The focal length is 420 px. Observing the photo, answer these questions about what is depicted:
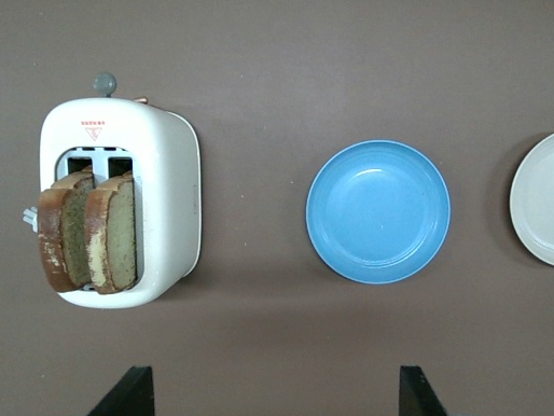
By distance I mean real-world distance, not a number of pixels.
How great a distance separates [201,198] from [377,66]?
0.308m

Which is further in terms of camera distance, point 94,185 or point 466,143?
point 466,143

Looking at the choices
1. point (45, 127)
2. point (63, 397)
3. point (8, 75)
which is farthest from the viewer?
point (63, 397)

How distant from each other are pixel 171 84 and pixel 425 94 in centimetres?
35.1

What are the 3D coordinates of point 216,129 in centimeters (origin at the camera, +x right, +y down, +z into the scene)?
(-8.4, -10.9, 59.2)

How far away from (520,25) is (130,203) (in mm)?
555

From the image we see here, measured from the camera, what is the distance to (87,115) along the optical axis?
17.13 inches

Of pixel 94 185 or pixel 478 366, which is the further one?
pixel 478 366

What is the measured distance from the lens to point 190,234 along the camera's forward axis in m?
0.539

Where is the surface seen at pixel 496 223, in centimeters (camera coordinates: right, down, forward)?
(31.7, 2.3, 58.1)

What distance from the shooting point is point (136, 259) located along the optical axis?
45.1cm

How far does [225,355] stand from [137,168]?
32.4cm

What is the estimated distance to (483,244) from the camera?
1.919 ft

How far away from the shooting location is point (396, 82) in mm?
572

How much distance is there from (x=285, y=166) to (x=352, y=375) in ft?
1.074

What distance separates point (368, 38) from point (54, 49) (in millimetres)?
430

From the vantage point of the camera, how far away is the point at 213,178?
59.8cm

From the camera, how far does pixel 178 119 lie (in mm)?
561

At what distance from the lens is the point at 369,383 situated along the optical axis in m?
0.614

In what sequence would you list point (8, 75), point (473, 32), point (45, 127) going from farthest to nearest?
point (8, 75)
point (473, 32)
point (45, 127)

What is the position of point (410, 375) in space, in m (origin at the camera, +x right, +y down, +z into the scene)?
(0.045, 0.057, 0.138)

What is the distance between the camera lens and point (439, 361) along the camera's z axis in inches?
23.81
